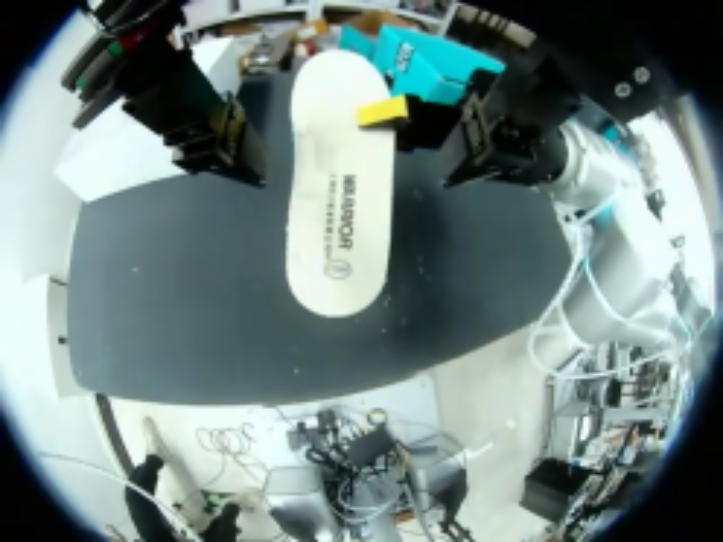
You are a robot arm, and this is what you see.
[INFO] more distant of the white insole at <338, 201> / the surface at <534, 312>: the surface at <534, 312>
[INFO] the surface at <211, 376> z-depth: 24.8 cm
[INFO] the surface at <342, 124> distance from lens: 15.8 cm
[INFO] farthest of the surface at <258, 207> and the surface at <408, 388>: the surface at <408, 388>
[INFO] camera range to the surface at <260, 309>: 28.5 cm
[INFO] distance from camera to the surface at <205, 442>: 72.7 cm
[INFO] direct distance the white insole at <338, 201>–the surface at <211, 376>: 27.5 cm
